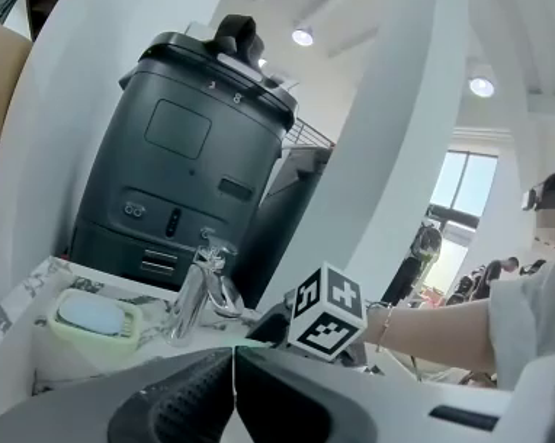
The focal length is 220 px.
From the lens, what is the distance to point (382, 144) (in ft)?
1.693

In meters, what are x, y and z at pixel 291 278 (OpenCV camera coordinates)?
(0.042, 0.162, 0.623)

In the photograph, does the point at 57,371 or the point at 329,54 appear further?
the point at 329,54

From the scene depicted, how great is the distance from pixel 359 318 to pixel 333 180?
1.530 feet

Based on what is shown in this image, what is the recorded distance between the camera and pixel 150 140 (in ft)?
1.656

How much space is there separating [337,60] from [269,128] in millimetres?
5594

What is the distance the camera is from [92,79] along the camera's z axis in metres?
0.480

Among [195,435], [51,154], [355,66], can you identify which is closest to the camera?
[195,435]

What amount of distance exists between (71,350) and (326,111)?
611.3 centimetres

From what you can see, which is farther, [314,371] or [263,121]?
[263,121]

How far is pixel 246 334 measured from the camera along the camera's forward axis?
352 mm

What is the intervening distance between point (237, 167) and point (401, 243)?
1.636 feet

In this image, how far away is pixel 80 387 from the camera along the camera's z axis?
4.3 cm

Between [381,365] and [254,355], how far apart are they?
0.592 m

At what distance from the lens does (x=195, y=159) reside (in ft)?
1.874

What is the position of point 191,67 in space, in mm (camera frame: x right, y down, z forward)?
(-214, -427, 508)

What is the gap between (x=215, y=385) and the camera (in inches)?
3.10

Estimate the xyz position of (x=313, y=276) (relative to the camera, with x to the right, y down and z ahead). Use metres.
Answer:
(0.044, 0.065, 0.260)

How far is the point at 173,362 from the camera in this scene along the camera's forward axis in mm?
75

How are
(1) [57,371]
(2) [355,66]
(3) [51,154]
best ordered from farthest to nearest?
(2) [355,66] → (3) [51,154] → (1) [57,371]

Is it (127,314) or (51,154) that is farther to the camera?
(51,154)

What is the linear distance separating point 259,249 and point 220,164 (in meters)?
0.518

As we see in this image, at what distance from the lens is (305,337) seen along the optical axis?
0.723 feet
